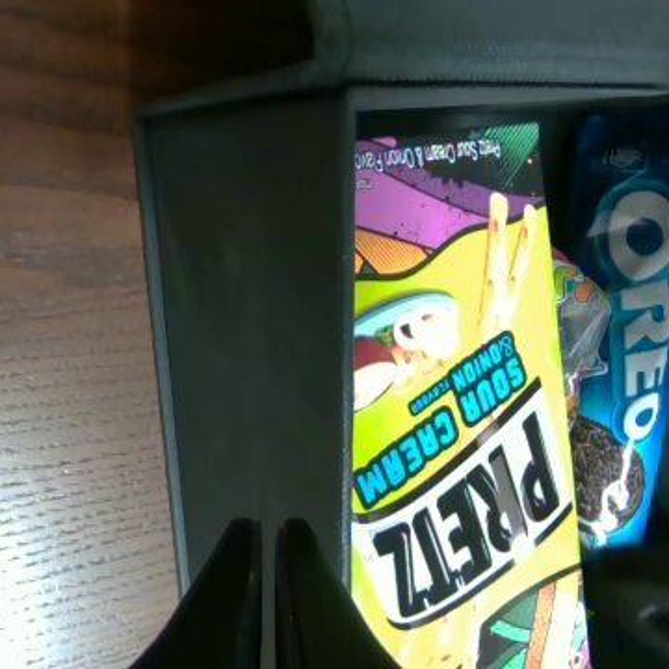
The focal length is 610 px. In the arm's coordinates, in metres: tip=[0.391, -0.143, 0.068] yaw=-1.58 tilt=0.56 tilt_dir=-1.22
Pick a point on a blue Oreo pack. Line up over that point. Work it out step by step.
Blue Oreo pack: at (658, 157)
Going straight down, the gripper lands at: (112, 394)
Error right in the image ≈ 0.168 m
Error up in the image ≈ 0.064 m
Image right, in the arm's axes = (cos(yaw), sin(yaw)) = (cos(-1.58), sin(-1.58)) = (-0.009, -1.000)
Image up, in the arm's axes = (-sin(yaw), cos(yaw)) = (1.000, -0.009)
Move = error right * image right + error up * image up = 0.168 * (-0.009, -1.000) + 0.064 * (1.000, -0.009) = (0.062, -0.169) m
Goal = tip + move = (0.391, -0.143) + (0.062, -0.169) = (0.453, -0.312) m
Distance to move = sqrt(0.062^2 + (-0.169)^2) = 0.180 m
Lined up before moving (within 0.02 m)? 0.180 >= 0.02, so no
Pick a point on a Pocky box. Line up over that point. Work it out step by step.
Pocky box: at (465, 523)
Going straight down, the gripper lands at: (112, 394)
Error right in the image ≈ 0.065 m
Error up in the image ≈ -0.023 m
Image right, in the arm's axes = (cos(yaw), sin(yaw)) = (cos(-1.58), sin(-1.58)) = (-0.009, -1.000)
Image up, in the arm's axes = (-sin(yaw), cos(yaw)) = (1.000, -0.009)
Move = error right * image right + error up * image up = 0.065 * (-0.009, -1.000) + (-0.023) * (1.000, -0.009) = (-0.024, -0.065) m
Goal = tip + move = (0.391, -0.143) + (-0.024, -0.065) = (0.367, -0.208) m
Distance to move = sqrt((-0.024)^2 + (-0.065)^2) = 0.069 m
Lined up before moving (within 0.02 m)? 0.069 >= 0.02, so no
